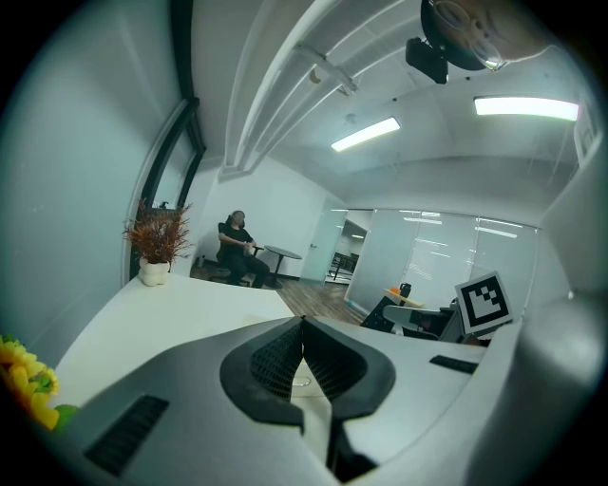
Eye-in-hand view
How far does the camera sit from point (232, 303)? -> 0.48 m
how far away is point (322, 172) from the camera in this shot -> 3.50 m
i need the depth for point (202, 208) -> 1.59 m
